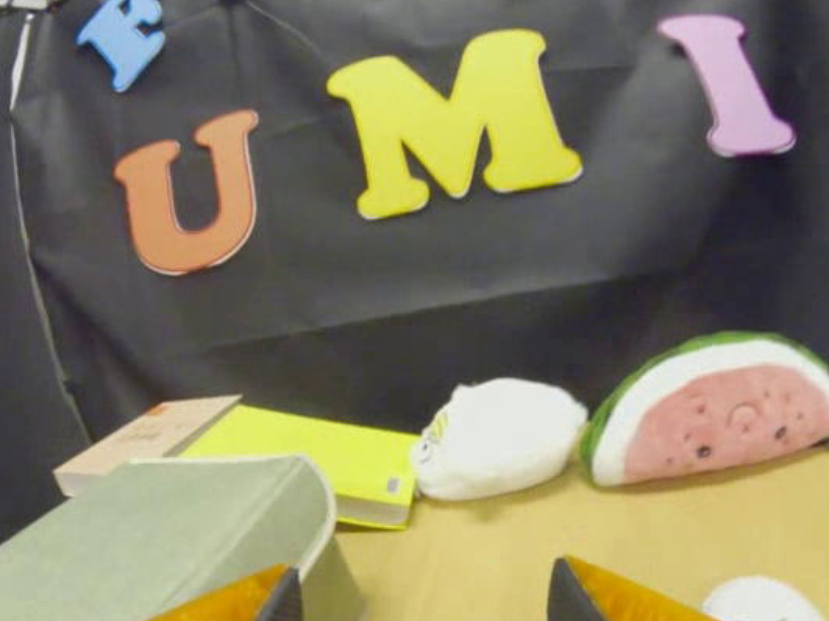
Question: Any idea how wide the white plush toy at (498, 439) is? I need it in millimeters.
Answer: Somewhere near 182 millimeters.

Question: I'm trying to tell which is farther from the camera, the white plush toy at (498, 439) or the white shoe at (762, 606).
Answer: That's the white plush toy.

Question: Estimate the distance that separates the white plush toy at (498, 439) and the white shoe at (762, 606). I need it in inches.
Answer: Looks like 12.3 inches.

